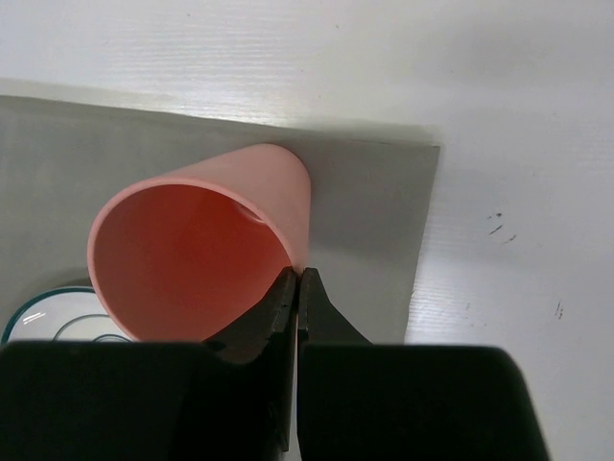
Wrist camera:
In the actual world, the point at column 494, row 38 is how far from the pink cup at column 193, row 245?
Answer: Around 9.0 inches.
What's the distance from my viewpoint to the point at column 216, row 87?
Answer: Close to 10.3 inches.
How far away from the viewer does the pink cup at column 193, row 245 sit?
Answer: Approximately 8.0 inches.
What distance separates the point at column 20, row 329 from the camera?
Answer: Looks like 12.5 inches.
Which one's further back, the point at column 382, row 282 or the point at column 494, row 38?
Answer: The point at column 382, row 282, by depth.
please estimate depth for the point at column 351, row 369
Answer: The point at column 351, row 369 sits about 1.3 inches away.
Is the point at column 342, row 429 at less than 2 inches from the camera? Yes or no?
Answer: Yes
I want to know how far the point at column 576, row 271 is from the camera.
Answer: I'd say 11.3 inches.
